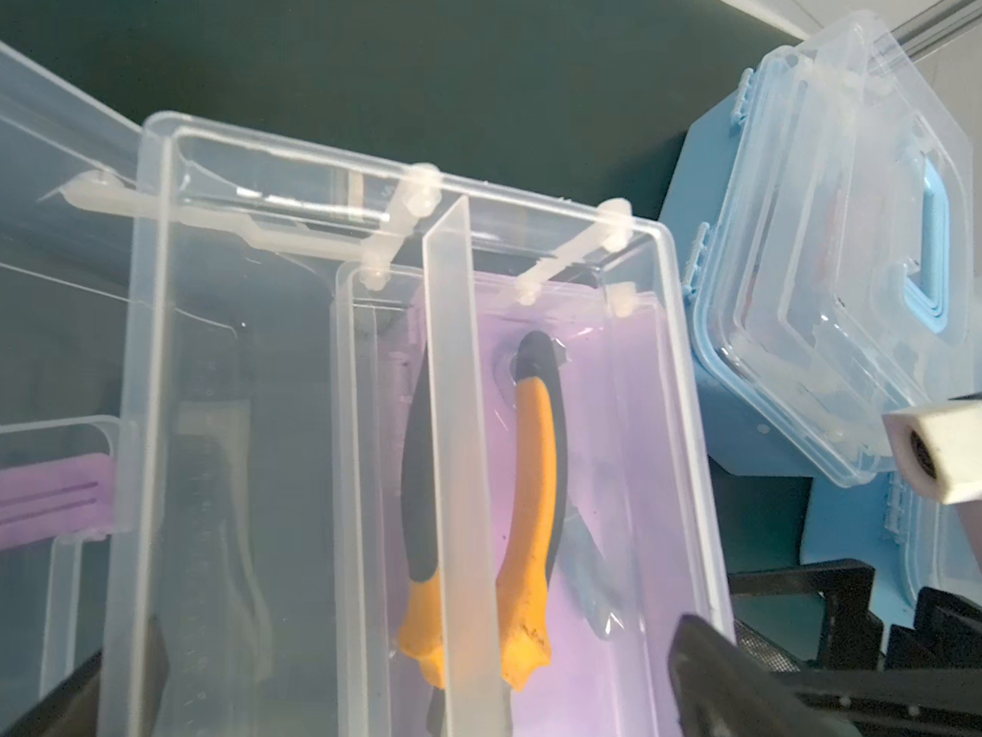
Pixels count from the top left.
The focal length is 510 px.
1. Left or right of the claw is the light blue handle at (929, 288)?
right
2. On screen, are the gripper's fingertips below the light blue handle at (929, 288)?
yes
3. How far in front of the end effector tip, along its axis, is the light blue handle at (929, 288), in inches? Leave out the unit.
8.1
